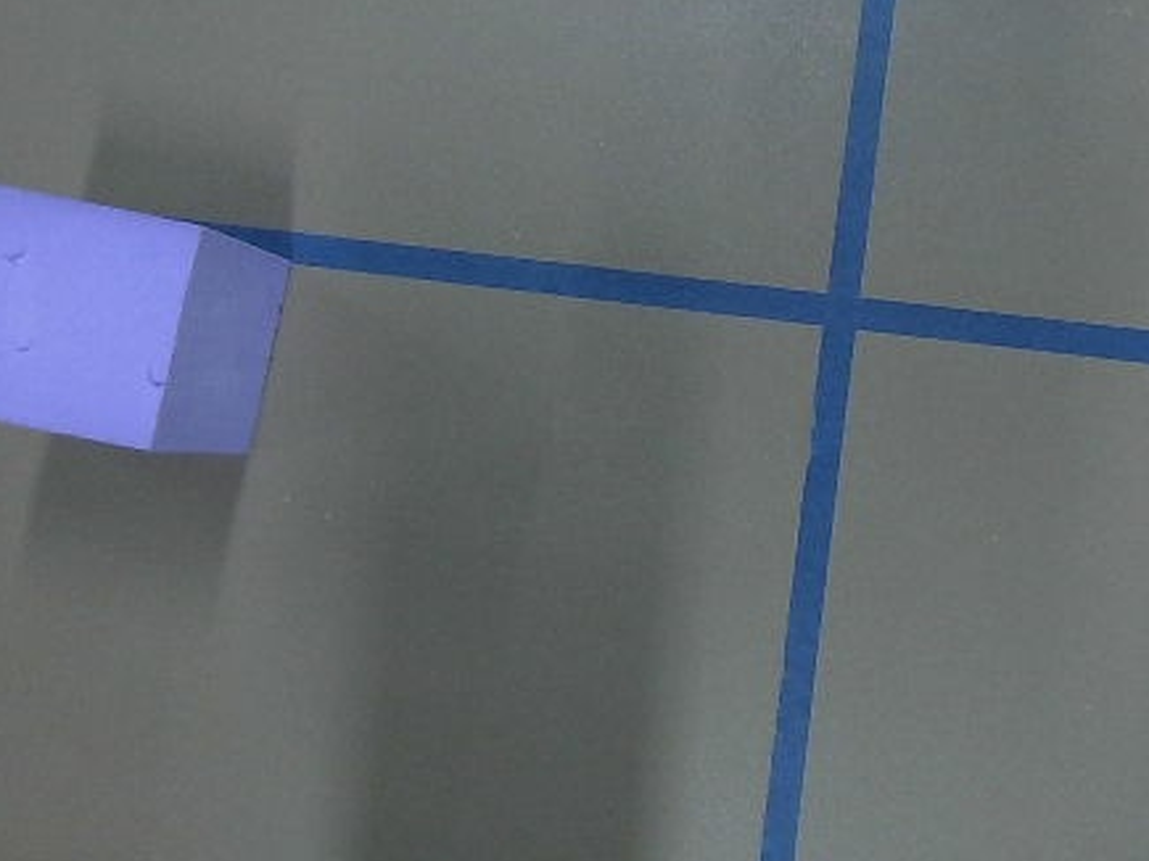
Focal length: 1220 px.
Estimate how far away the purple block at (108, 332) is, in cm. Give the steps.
Physical span ≈ 5.9 cm
Edges: (87, 436), (134, 211)
Span in pixels = √((134 − 87)² + (436 − 211)²) = 230 px
Distance = focal length × physical span ÷ span in pixels = 1220 × 5.9 ÷ 230 = 31.3 cm
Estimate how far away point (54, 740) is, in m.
0.364
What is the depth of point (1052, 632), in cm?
36.3
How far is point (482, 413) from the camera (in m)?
0.372
